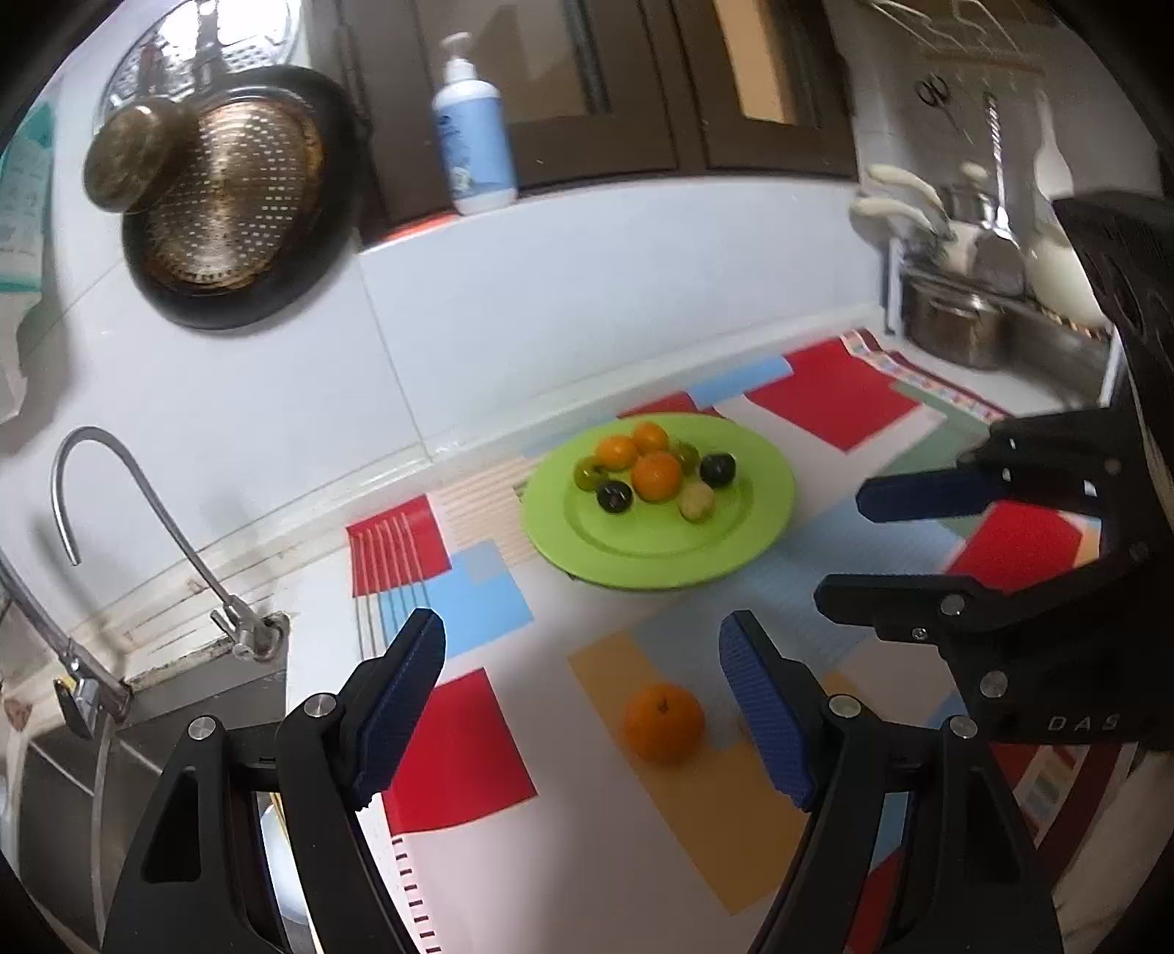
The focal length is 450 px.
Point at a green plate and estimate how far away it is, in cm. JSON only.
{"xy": [646, 548], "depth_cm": 32.2}
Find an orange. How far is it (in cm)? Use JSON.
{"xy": [662, 717], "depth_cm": 19.1}
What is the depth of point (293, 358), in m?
0.314
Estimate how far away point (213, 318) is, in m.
0.247
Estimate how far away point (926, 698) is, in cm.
18.1
